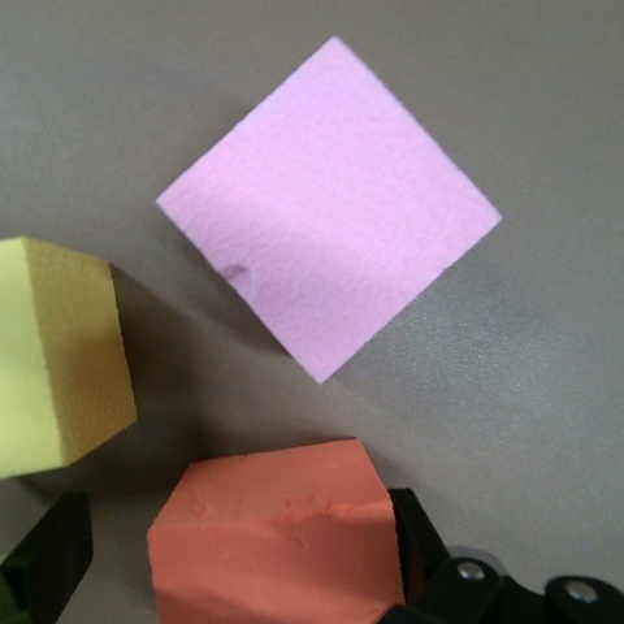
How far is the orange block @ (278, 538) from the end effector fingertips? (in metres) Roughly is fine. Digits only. 0.04
